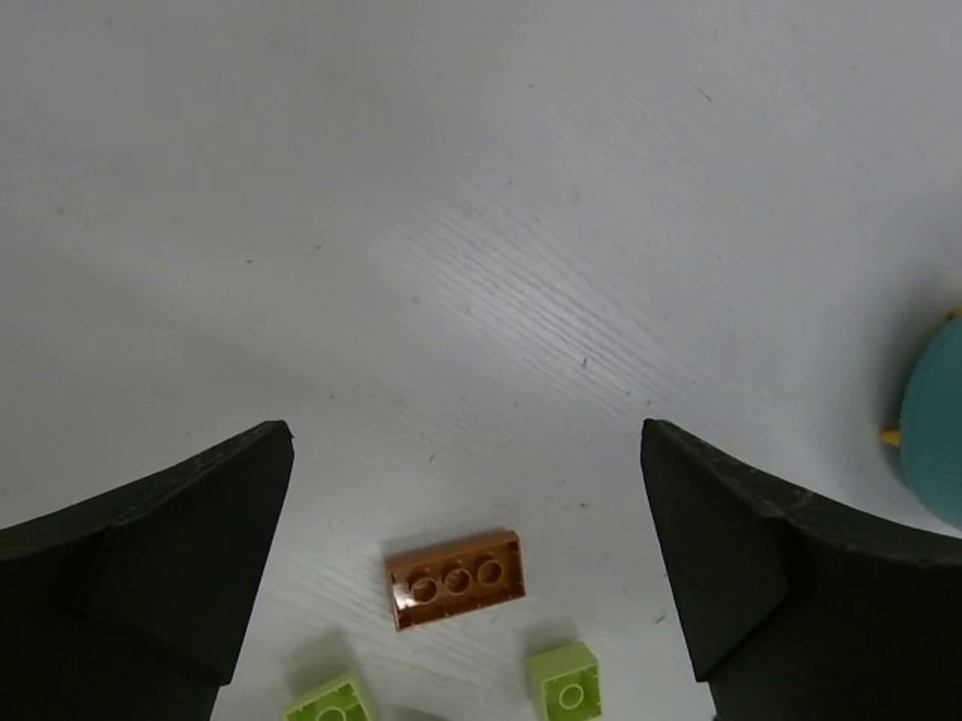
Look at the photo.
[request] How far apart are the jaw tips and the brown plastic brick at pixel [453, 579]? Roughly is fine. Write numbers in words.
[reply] fifteen centimetres
